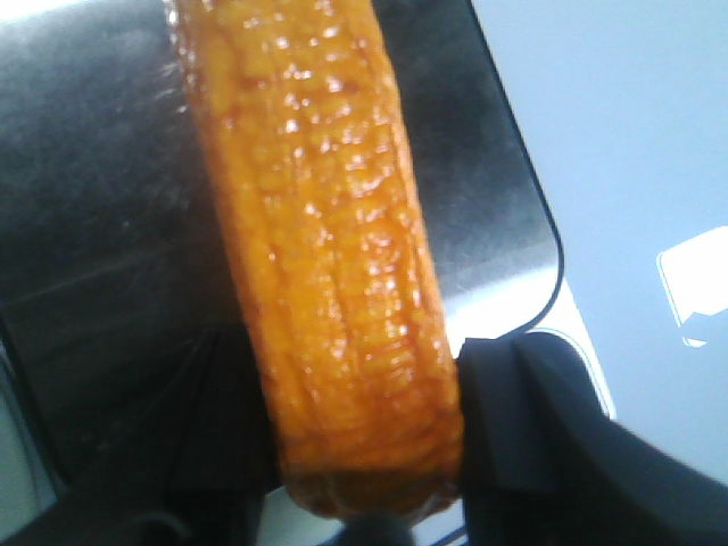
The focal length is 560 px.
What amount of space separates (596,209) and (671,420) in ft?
0.27

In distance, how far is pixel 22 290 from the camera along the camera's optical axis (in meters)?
0.12

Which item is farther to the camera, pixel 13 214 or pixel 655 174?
pixel 655 174

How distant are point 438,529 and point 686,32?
0.21 meters

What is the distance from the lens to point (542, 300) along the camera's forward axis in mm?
156

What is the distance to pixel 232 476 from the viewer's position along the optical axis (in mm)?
78

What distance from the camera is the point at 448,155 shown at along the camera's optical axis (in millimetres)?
150

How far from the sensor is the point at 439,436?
0.311 feet

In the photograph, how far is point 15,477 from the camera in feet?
0.40

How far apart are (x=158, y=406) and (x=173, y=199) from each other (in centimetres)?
5.5

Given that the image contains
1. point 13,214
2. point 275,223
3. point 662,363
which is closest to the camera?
point 275,223

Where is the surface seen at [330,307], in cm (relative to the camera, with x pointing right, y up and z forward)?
(-0.6, -1.0, 8.9)

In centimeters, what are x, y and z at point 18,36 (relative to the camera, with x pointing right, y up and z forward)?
(-7.5, 4.6, 12.2)

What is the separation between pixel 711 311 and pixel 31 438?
0.23 m

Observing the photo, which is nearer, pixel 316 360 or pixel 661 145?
pixel 316 360

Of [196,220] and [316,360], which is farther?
[196,220]

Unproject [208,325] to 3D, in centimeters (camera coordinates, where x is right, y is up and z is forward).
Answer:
(-3.6, -1.8, 12.8)

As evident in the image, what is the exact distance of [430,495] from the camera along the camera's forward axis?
0.10 metres

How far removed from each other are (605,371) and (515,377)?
11.7 centimetres

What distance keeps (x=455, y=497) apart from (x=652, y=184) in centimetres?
16.1

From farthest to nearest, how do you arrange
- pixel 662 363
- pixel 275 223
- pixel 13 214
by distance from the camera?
pixel 662 363 → pixel 13 214 → pixel 275 223

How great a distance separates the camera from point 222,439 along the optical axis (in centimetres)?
8.4

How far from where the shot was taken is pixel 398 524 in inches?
2.85
